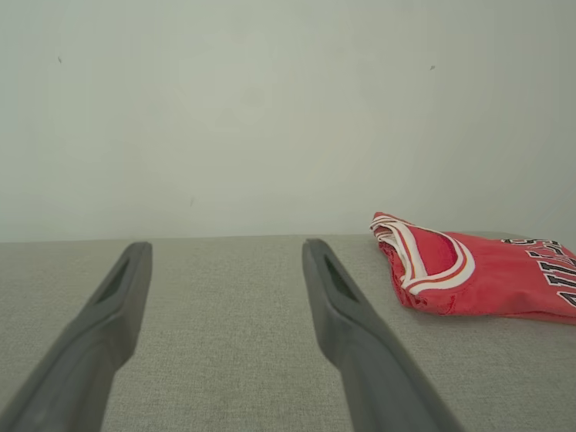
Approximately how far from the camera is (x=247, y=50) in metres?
0.577

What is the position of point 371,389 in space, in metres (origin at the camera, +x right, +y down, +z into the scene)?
(0.015, 0.031, 0.068)

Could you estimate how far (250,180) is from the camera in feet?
2.108

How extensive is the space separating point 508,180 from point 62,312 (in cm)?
67.8

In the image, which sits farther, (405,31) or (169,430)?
(405,31)

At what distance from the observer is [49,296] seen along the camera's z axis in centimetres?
34.4

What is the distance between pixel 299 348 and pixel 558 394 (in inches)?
6.92

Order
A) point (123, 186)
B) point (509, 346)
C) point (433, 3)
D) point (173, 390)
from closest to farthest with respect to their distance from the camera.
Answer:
1. point (173, 390)
2. point (509, 346)
3. point (433, 3)
4. point (123, 186)

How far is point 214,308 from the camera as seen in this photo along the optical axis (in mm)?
332

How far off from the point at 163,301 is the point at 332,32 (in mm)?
459

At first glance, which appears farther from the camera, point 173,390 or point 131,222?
point 131,222

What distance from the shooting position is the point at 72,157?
0.616 metres

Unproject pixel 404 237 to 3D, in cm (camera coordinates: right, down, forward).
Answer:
(12.3, 2.3, 41.4)

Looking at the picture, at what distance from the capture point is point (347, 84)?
600mm

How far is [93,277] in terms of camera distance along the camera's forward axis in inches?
14.91

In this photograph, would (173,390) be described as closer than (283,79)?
Yes

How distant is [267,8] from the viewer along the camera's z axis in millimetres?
562

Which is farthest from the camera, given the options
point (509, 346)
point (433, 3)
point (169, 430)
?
point (433, 3)

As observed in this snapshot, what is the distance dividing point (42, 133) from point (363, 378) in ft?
2.319

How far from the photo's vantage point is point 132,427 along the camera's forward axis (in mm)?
220

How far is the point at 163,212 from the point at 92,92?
0.227 metres

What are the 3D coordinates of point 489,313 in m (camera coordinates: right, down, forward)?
(0.164, 0.080, 0.320)

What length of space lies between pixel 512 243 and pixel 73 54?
65.5 centimetres
